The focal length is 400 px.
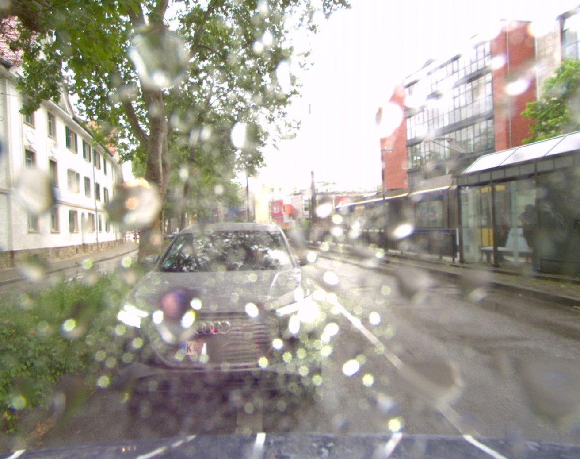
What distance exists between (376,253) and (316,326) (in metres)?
15.1

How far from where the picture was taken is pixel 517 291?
8.86 meters

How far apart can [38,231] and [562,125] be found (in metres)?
34.8

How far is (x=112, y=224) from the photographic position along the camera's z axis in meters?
42.0

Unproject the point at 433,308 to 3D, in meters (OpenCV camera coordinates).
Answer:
(2.69, 1.53, 7.95)

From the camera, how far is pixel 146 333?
10.0ft

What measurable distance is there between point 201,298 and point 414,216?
17.4m

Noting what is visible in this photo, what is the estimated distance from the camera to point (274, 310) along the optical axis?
337 centimetres

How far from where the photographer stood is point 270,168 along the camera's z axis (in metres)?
22.6

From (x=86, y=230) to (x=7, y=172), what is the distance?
12873mm

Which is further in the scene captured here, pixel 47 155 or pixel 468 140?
pixel 468 140

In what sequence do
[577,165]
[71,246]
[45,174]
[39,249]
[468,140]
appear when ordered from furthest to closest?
1. [468,140]
2. [71,246]
3. [45,174]
4. [39,249]
5. [577,165]

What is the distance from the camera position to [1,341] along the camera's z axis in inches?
137

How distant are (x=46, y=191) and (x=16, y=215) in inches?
163

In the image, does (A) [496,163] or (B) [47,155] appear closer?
(A) [496,163]

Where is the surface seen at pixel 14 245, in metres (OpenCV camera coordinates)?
(-13.86, 0.81, 19.12)

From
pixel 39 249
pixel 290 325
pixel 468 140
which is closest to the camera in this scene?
pixel 290 325

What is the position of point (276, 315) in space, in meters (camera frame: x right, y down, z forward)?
(-0.14, 0.71, 3.31)

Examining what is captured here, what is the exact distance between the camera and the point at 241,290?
152 inches

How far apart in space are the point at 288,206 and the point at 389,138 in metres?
30.4

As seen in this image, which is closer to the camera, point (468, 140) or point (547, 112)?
point (547, 112)

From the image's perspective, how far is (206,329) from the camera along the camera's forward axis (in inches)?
122

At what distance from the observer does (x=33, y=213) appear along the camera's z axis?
21731 mm
